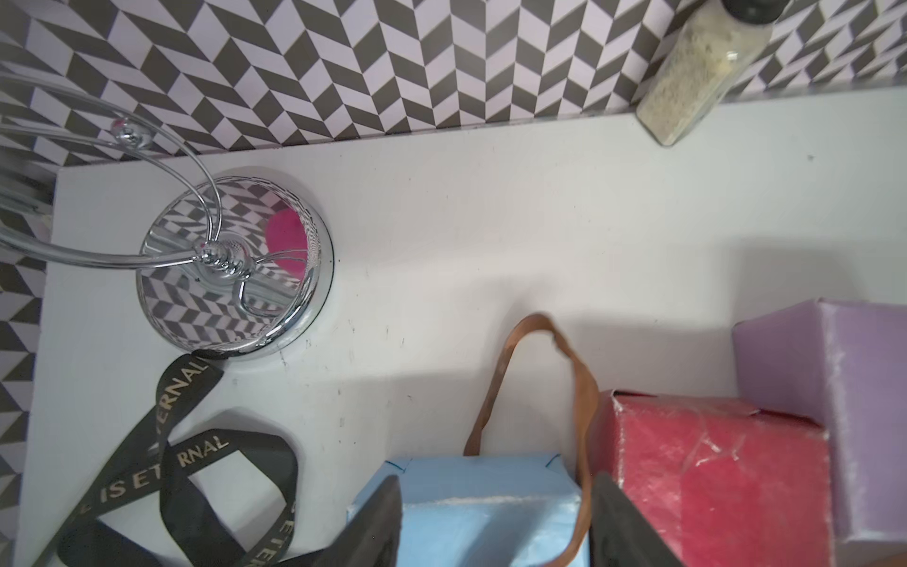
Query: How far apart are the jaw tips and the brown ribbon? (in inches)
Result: ~7.6 in
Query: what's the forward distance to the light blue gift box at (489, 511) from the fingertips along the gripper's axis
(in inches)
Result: ~1.8 in
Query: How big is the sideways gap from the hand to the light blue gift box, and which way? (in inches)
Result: right by 0.4 in
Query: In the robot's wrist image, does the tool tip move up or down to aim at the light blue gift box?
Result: down
